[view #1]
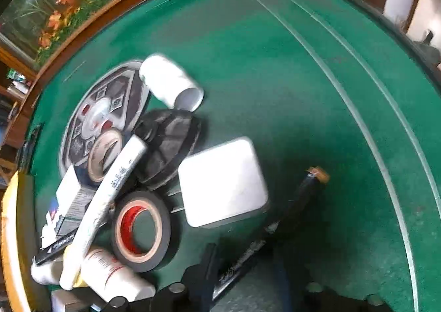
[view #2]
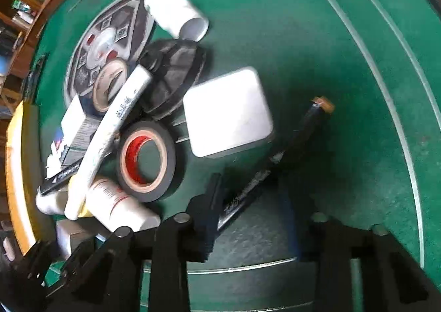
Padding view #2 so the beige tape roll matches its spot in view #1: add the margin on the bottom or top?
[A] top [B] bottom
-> [A] top
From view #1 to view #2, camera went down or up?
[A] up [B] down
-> [B] down
